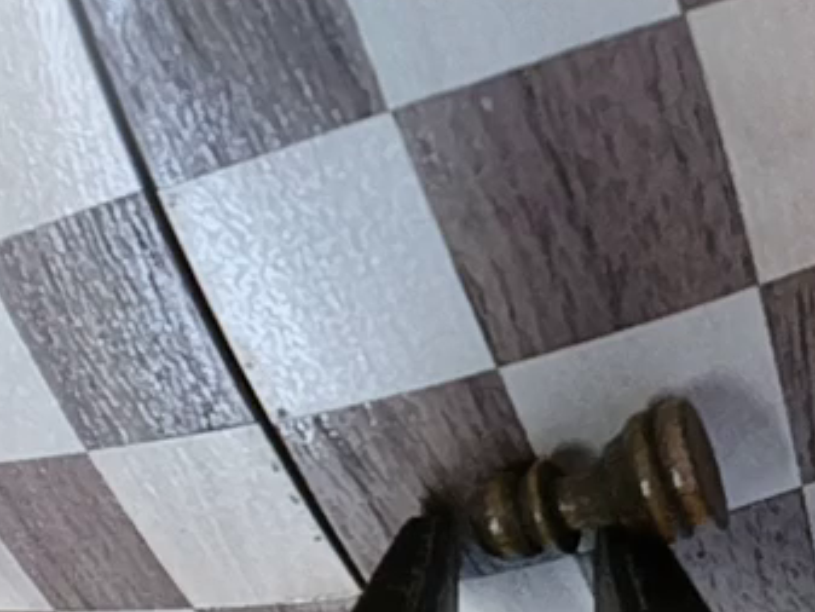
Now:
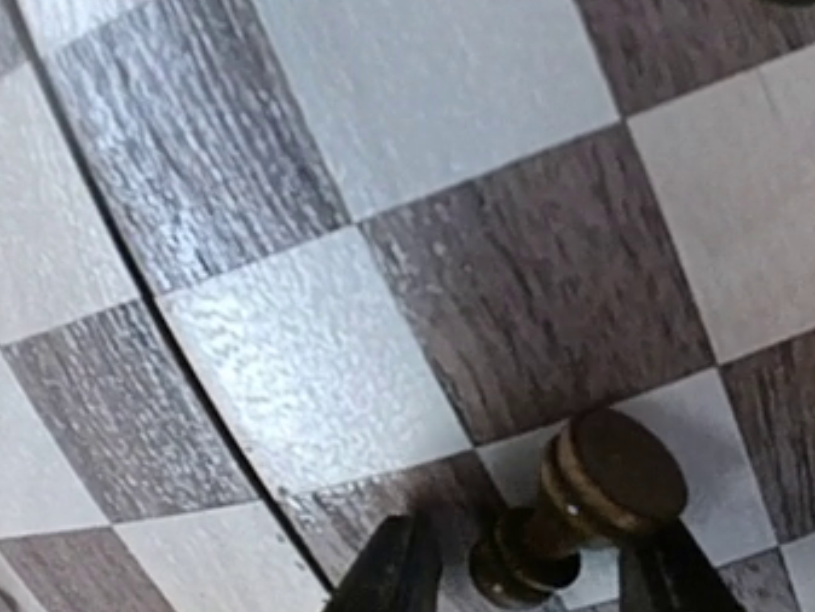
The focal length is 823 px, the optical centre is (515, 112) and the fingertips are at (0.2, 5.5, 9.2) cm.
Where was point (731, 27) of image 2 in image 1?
out of view
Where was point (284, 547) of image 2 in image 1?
[278, 478]
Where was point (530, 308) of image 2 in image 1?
[571, 213]
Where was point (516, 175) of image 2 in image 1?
[568, 66]
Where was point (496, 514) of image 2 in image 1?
[514, 444]
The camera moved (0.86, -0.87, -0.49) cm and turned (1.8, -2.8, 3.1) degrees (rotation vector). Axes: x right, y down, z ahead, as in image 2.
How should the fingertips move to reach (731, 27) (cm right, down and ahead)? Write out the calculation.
In image 1: out of view, so can't triangulate
Depth ≈ 7.9 cm
Right of the camera = (x - centre x) × depth / focal length = (731 - 515) × 7.9 / 823 = 2.1 cm
Down from the camera = (y - centre y) × depth / focal length = (27 - 112) × 7.9 / 823 = -0.8 cm
Offset = (right, down, depth) - fingertips = (2.1, -0.8, 7.9) - (0.2, 5.5, 9.2) = (1.9, -6.3, -1.3) cm
Between the fingers? no
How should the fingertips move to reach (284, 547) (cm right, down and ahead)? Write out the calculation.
In image 1: (278, 478)
Lens distortion: too large to triangulate
Depth ≈ 9.6 cm
Right of the camera ≈ -3.1 cm
Down from the camera ≈ 5.8 cm
Offset = (right, down, depth) - fingertips = (-3.1, 5.8, 9.6) - (0.2, 5.5, 9.2) = (-3.3, 0.3, 0.4) cm
Between the fingers? maybe
